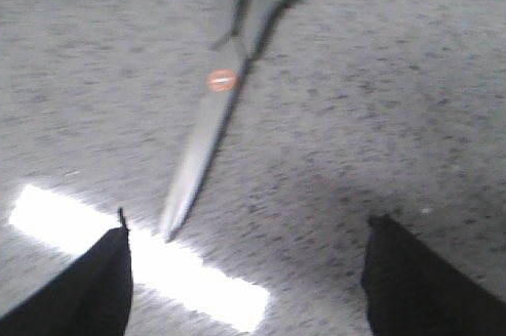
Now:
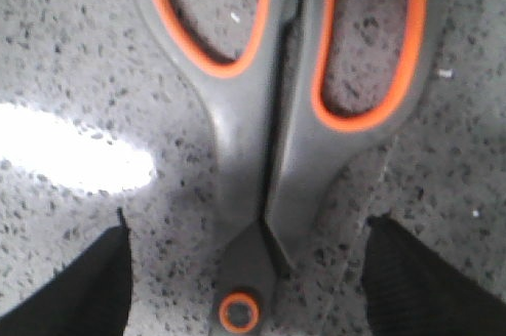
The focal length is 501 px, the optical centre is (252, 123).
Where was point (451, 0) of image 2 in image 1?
out of view
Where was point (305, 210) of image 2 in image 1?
[261, 25]
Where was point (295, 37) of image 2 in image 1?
out of view
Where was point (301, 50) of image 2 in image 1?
out of view
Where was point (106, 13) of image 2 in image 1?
out of view
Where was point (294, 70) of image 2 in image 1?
out of view
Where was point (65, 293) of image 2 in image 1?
on the gripper
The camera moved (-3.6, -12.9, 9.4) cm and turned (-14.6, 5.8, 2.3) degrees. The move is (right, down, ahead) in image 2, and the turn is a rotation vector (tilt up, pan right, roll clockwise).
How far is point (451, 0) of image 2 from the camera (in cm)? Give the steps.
In image 1: out of view, so can't triangulate
Depth by eye ≈ 13.4 cm
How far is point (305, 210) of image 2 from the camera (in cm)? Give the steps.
In image 1: (261, 25)
Lens distortion: small
With the camera's turn undone = (261, 25) rotated by (14.6, -5.8, -2.3) degrees = (201, -118)
Parallax in y = -118 - 210 = -328 px
Pixels from centre = -118 - 123 = -241 px
Depth = (focal length × move down - pixels from centre × move ahead) / parallax = (501 × (-12.9) - (-241) × 9.4) / (-328) = (-6462.9 - (-2265.4)) / (-328) = -4197.5 / (-328) = 12.8 cm
